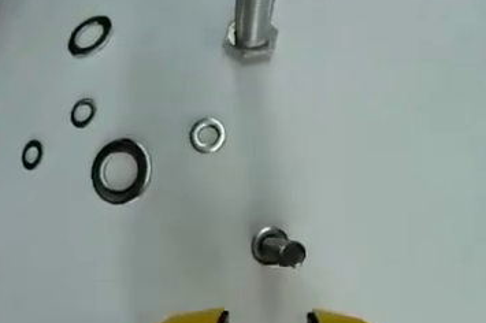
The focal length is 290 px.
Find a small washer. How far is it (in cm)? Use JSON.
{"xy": [208, 123], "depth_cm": 15.1}
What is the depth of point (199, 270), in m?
0.139
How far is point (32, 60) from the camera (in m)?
0.150
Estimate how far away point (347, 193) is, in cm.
15.1
